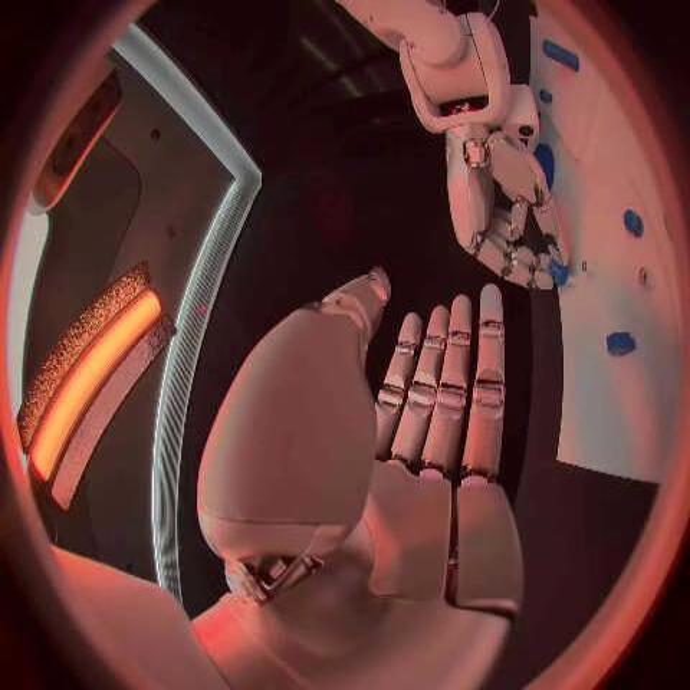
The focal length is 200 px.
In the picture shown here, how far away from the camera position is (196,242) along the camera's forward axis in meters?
1.000

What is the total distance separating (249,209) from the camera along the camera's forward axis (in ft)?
3.973

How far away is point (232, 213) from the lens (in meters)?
1.130

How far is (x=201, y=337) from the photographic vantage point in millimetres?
1080

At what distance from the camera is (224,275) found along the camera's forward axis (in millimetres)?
1133

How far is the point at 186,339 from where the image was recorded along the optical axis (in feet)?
3.333

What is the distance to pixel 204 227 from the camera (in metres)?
1.030

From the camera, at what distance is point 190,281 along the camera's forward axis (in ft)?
3.330
